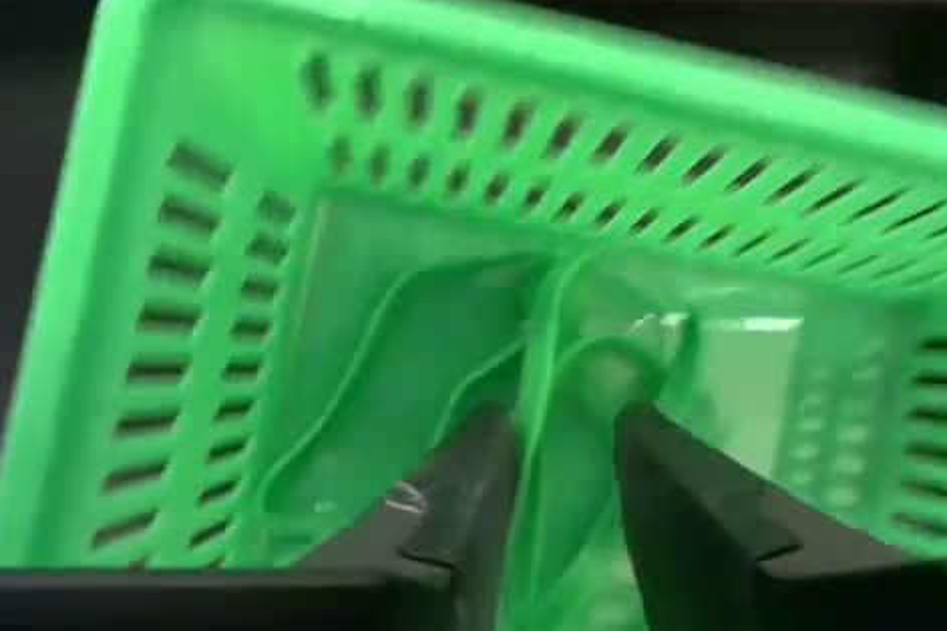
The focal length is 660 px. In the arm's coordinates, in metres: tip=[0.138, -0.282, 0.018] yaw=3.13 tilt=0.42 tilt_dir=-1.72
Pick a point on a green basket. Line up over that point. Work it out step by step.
Green basket: at (535, 310)
Spot straight below the gripper: (559, 427)
Offset right in the image ≈ -0.004 m
Offset up in the image ≈ 0.023 m
Image right, in the arm's axes = (cos(yaw), sin(yaw)) = (cos(3.13), sin(3.13)) = (-1.000, 0.012)
Image up, in the arm's axes = (-sin(yaw), cos(yaw)) = (-0.012, -1.000)
Move = offset right × image right + offset up × image up = -0.004 × (-1.000, 0.012) + 0.023 × (-0.012, -1.000) = (0.004, -0.023) m
Goal = tip + move = (0.138, -0.282) + (0.004, -0.023) = (0.142, -0.305) m
Length of the move = √(0.004² + (-0.023)²) = 0.023 m
Lined up before moving (within 0.02 m)? 0.023 ≥ 0.02, so no
